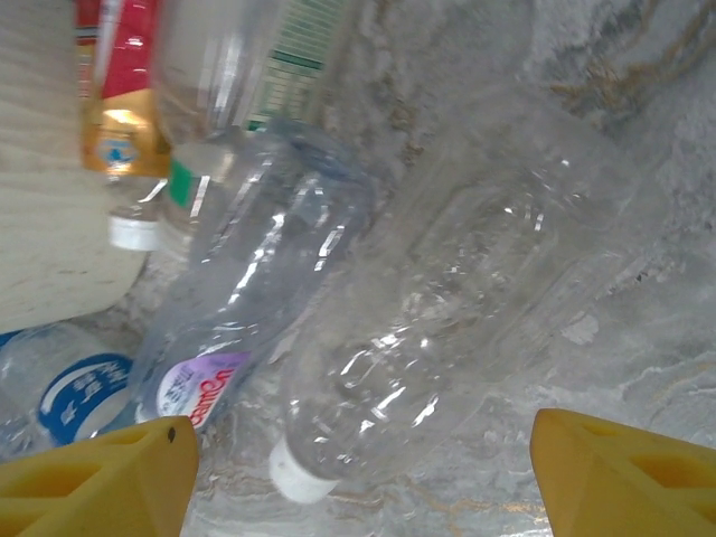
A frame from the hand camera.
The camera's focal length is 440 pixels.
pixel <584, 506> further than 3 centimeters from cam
Yes
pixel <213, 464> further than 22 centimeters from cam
Yes
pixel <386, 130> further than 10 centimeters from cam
Yes
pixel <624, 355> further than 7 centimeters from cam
Yes
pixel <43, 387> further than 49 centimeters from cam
No
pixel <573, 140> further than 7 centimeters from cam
Yes
